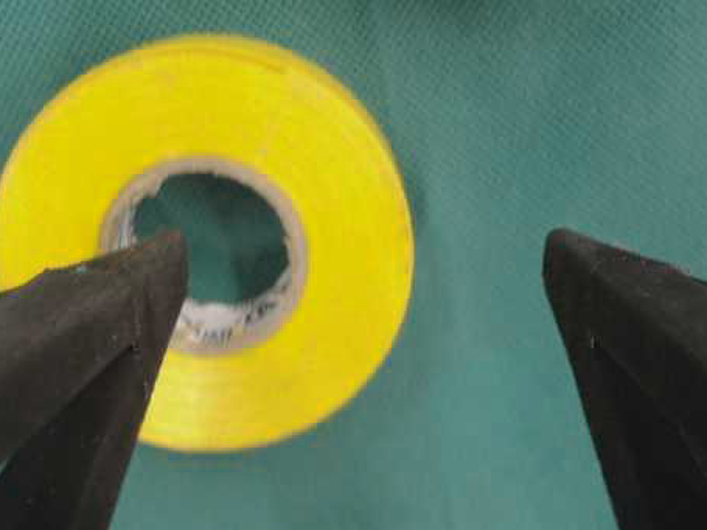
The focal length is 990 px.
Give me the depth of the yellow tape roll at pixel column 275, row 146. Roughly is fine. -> Maybe 0.17 metres.
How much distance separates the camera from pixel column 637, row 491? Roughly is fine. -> Pixel column 637, row 491 sits about 0.13 metres away.
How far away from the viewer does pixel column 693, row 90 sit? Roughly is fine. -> Roughly 0.19 metres from the viewpoint.
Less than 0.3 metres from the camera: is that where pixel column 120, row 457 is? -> yes
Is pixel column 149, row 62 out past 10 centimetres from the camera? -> yes
